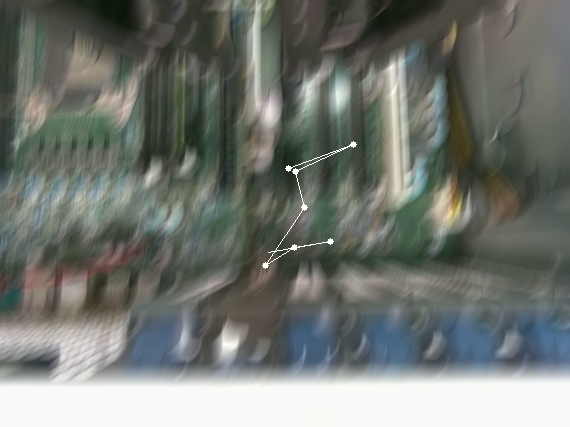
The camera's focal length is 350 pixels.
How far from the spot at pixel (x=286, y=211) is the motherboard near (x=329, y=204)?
2.6 cm

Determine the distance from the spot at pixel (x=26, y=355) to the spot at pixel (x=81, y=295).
10.6 cm

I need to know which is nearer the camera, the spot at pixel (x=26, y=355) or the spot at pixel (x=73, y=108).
The spot at pixel (x=26, y=355)

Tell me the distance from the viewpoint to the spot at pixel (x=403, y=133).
19.6 cm

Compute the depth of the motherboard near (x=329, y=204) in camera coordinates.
20.8 cm

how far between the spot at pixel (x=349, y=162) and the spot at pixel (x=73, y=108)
17.3 cm

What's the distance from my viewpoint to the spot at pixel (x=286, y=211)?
20.9 cm

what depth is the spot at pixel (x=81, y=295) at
18.2 cm

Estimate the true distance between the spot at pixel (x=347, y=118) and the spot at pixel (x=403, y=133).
3.5 cm

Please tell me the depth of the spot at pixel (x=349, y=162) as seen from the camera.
20.9 cm

